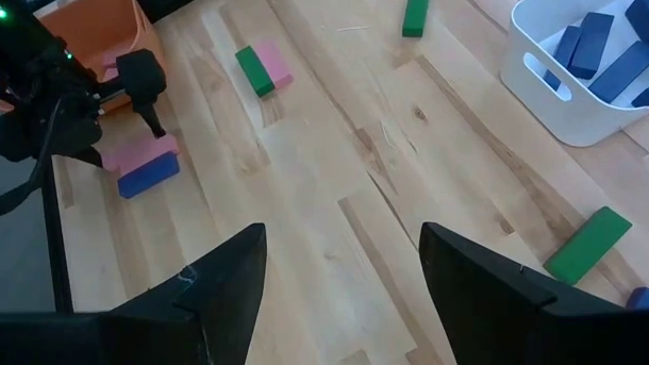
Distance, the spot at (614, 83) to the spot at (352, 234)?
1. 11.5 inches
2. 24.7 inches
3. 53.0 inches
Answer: 1. 11.5 inches
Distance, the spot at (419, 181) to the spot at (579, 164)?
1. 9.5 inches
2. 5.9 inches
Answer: 2. 5.9 inches
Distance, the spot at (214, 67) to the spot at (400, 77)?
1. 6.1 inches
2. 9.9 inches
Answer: 2. 9.9 inches
